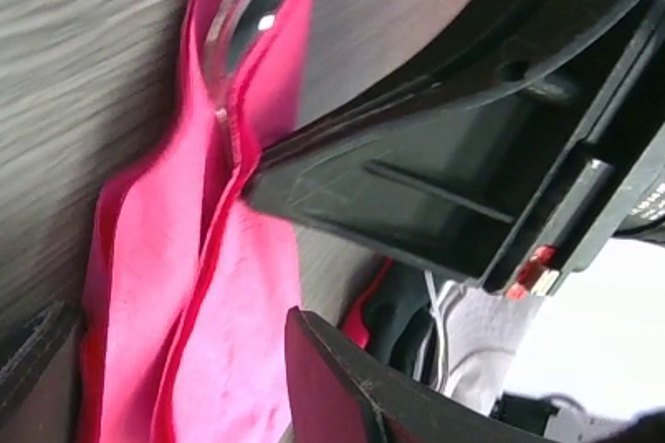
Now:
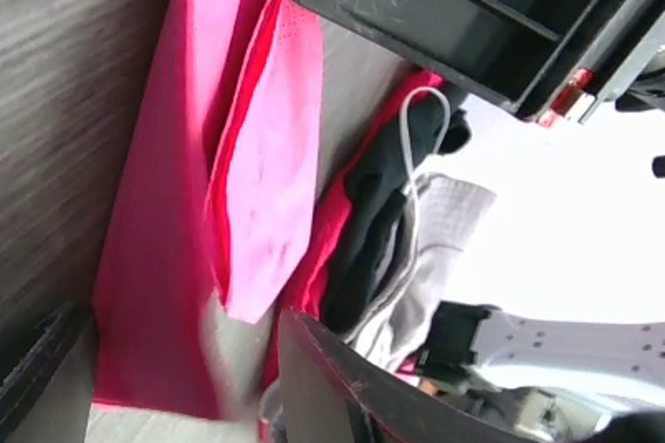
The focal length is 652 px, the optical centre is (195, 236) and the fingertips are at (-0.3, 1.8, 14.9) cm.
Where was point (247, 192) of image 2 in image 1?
[212, 381]
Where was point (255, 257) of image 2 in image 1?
[232, 433]
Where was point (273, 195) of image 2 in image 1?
[251, 370]
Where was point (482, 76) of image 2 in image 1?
[443, 256]
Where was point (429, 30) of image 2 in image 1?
[384, 219]
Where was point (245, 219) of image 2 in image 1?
[214, 403]
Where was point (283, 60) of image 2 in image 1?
[251, 248]
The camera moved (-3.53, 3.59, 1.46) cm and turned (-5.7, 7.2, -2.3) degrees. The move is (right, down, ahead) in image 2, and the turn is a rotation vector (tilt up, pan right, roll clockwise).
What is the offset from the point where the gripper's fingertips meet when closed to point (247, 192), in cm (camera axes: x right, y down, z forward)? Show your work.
Match in image 1: (212, 381)
Lens distortion: small
With the camera's turn undone = (212, 381) rotated by (5.7, -7.2, 2.3) degrees = (126, 314)
Shift in y = 314 - 192 = 122 px
Pixels from centre = 314 - 236 = 78 px
Depth = (focal length · move down - pixels from centre · move ahead) / shift = (652 · 3.59 - 78 · 1.46) / 122 = (2340.68 - 113.88) / 122 = 2226.8 / 122 = 18.3 cm
Right of the camera = (x - centre x) · depth / focal length = (247 - 195) · 18.3 / 652 = 1.5 cm
Down from the camera = (y - centre y) · depth / focal length = (192 - 236) · 18.3 / 652 = -1.2 cm
From the fingertips = (right, down, depth) - fingertips = (1.5, -1.2, 18.3) - (-0.3, 1.8, 14.9) = (1.8, -3.0, 3.4) cm
Between the fingers? no
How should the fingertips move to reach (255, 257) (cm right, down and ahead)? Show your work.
Match in image 1: (232, 433)
Lens distortion: small
With the camera's turn undone = (232, 433) rotated by (5.7, -7.2, 2.3) degrees = (144, 364)
Shift in x = 144 - 255 = -111 px
Pixels from centre = 144 - 195 = -51 px
Depth = (focal length · move right - pixels from centre · move ahead) / shift = (652 · (-3.53) - (-51) · 1.46) / (-111) = (-2301.56 - (-74.46)) / (-111) = -2227.1 / (-111) = 20.1 cm
Right of the camera = (x - centre x) · depth / focal length = (255 - 195) · 20.1 / 652 = 1.8 cm
Down from the camera = (y - centre y) · depth / focal length = (257 - 236) · 20.1 / 652 = 0.6 cm
From the fingertips = (right, down, depth) - fingertips = (1.8, 0.6, 20.1) - (-0.3, 1.8, 14.9) = (2.1, -1.2, 5.2) cm
Between the fingers? no
